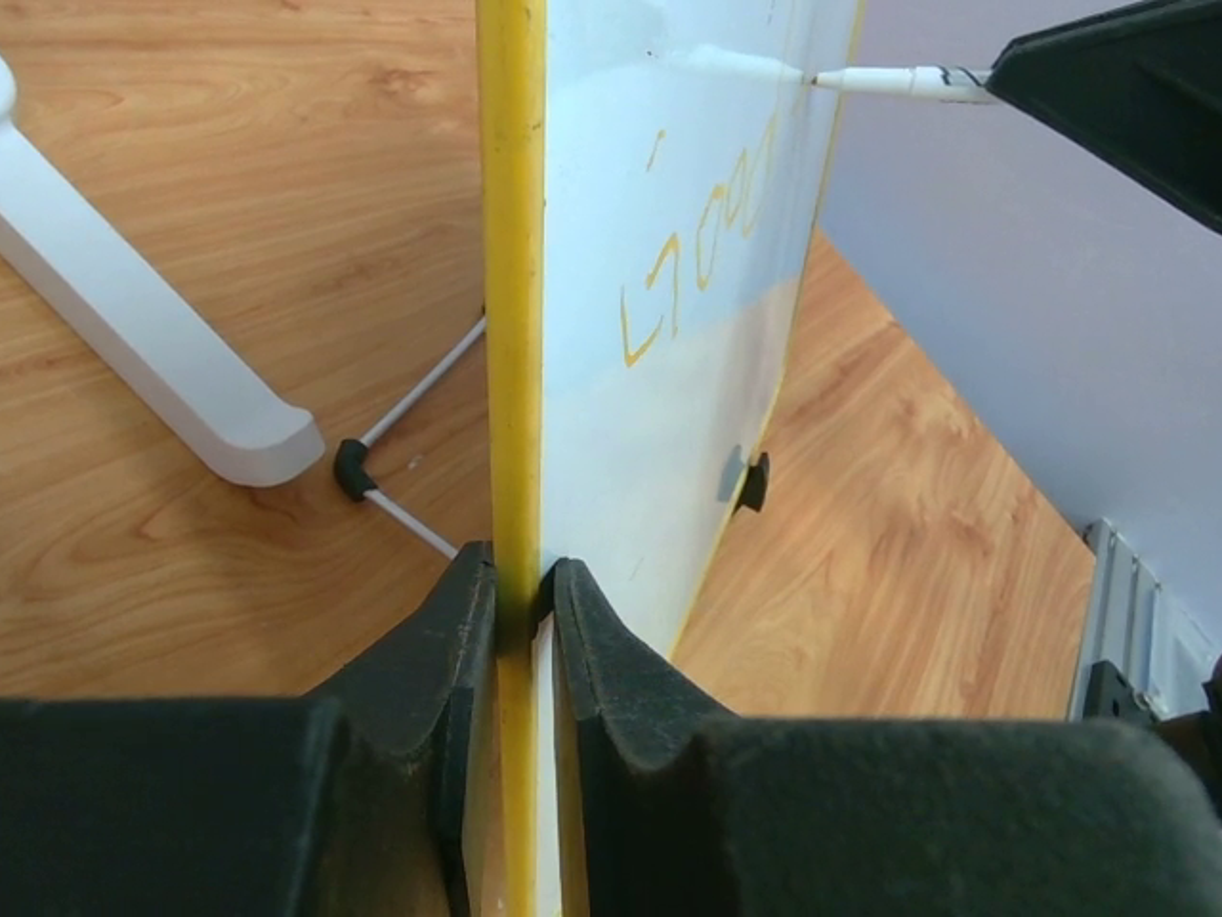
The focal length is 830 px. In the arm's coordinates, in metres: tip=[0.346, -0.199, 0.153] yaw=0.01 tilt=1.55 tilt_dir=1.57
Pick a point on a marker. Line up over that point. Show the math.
Marker: pixel (888, 81)
Where the gripper would land: (524, 569)
Error right in the picture ≈ 0.095 m
Error up in the picture ≈ 0.179 m
Picture right, in the arm's axes = (cos(yaw), sin(yaw)) = (cos(0.01), sin(0.01)) = (1.000, 0.010)
Picture up, in the arm's axes = (-sin(yaw), cos(yaw)) = (-0.010, 1.000)
Move = error right × picture right + error up × picture up = 0.095 × (1.000, 0.010) + 0.179 × (-0.010, 1.000) = (0.093, 0.180) m
New position = tip + move = (0.346, -0.199) + (0.093, 0.180) = (0.439, -0.019) m
Distance to move = √(0.093² + 0.180²) = 0.203 m
Already lined up (within 0.02 m)? 0.203 ≥ 0.02, so no
